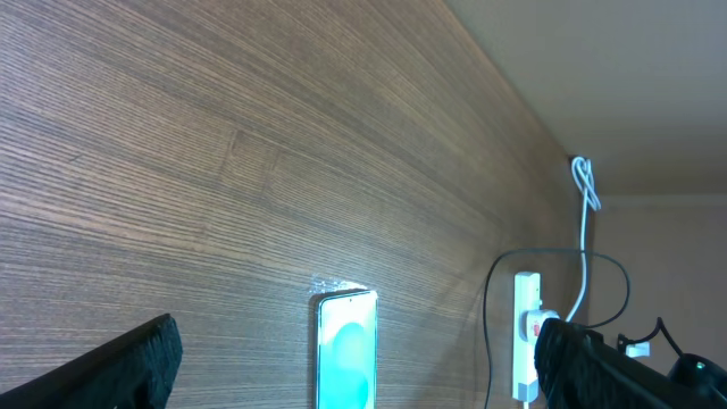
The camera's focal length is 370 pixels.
Compared with the jaws, is the phone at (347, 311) on the left or the right?

Left.

Estimate how much forward motion is left before the fingertips draw even with the phone. (in centimetres)

19.0 centimetres.

